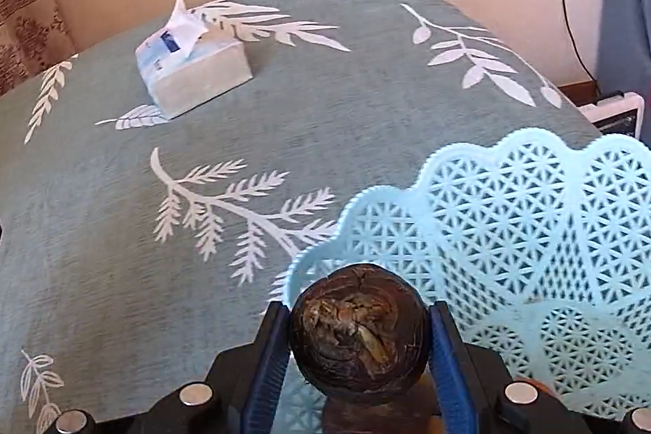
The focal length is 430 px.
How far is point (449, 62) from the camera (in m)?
0.343
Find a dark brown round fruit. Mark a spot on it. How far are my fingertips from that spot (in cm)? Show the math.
Where the fingertips would meet: at (357, 325), depth ≈ 12.9 cm
Dark brown round fruit: at (357, 323), depth ≈ 10.6 cm
Ahead = object depth - fingertip depth = 10.6 - 12.9 = -2.3 cm
Right of the fingertips ≈ 0.0 cm
Down from the fingertips ≈ -0.7 cm
Distance = √(ahead² + right² + down²) = √((-2.3)² + 0.0² + (-0.7)²) = 2.4 cm
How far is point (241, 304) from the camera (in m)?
0.219
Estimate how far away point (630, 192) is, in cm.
16.7
